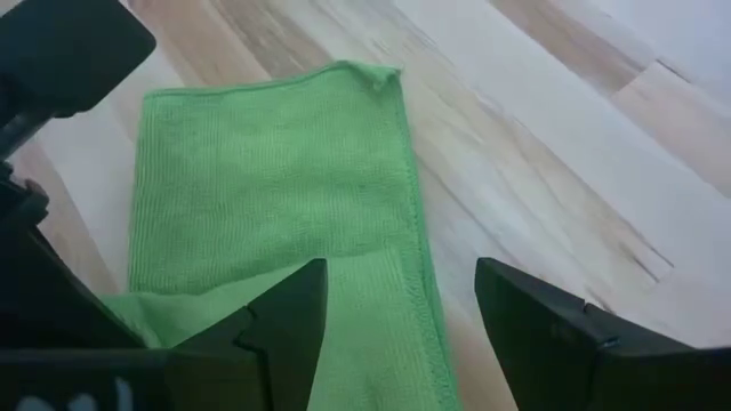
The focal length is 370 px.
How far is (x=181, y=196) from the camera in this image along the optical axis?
203 mm

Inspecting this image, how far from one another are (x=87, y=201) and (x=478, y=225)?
0.708ft

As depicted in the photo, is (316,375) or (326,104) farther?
(326,104)

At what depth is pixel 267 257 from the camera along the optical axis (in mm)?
189

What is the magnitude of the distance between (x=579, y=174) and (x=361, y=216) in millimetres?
114

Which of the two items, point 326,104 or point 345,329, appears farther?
point 326,104

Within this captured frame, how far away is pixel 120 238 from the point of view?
19.9 cm

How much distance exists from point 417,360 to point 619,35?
21.4 centimetres

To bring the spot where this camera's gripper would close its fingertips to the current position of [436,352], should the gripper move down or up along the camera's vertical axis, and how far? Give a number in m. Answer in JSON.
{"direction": "down", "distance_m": 0.047}

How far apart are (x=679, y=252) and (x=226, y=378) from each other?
209mm

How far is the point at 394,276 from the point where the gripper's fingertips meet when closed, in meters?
0.073

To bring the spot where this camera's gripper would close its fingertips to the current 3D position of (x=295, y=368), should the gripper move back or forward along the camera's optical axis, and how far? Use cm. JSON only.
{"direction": "back", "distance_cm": 3.6}

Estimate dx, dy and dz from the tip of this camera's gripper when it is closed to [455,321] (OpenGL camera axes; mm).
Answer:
(31, -35, -63)

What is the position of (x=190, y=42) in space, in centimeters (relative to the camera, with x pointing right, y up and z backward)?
(-11.3, 10.6, -23.8)

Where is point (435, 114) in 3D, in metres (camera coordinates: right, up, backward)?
(0.039, 0.052, -0.207)

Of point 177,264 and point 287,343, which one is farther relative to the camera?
point 177,264

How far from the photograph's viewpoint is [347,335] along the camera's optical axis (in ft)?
0.567

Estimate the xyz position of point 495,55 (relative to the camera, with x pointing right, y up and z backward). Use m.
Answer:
(0.076, 0.089, -0.215)

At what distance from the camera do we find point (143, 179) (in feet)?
0.684

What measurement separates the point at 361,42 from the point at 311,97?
48mm

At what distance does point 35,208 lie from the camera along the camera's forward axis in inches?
4.26

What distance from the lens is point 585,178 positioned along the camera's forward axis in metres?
0.188

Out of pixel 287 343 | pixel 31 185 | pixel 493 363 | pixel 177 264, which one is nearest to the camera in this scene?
pixel 287 343

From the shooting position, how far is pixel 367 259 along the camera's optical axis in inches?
7.26

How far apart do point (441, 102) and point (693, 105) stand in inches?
5.23

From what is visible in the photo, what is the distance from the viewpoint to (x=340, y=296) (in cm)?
17.9

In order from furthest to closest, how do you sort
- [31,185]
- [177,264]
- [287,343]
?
[177,264] > [31,185] > [287,343]
